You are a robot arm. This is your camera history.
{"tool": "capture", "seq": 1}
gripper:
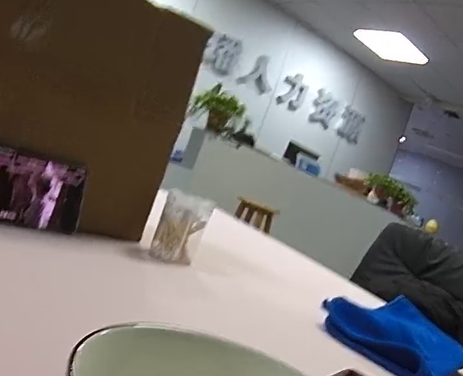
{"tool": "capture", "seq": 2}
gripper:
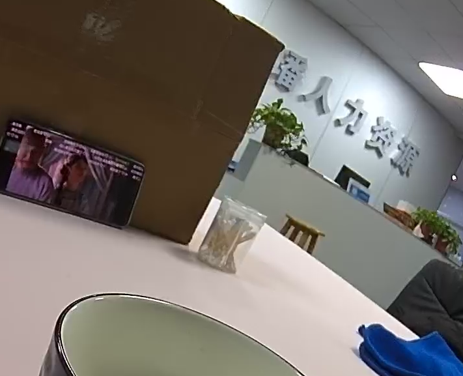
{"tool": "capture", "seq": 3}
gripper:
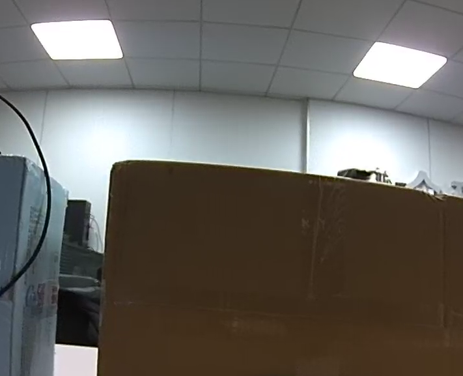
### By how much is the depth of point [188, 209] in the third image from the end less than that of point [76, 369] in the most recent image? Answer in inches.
8.2

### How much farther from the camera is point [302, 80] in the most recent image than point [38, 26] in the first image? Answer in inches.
144.4

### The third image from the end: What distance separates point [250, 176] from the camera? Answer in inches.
132.8

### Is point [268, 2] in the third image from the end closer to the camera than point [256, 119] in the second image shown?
no

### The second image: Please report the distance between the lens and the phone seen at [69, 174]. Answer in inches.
19.5

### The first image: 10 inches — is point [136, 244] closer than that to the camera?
no

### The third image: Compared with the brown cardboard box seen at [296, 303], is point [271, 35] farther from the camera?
yes

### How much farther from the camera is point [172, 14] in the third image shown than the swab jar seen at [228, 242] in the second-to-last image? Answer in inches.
102.8

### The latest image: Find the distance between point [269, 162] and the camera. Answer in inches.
173.2

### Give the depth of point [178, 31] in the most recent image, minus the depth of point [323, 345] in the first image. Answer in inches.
116.6

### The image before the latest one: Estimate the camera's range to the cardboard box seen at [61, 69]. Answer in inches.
19.0

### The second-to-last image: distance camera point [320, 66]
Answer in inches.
198.8

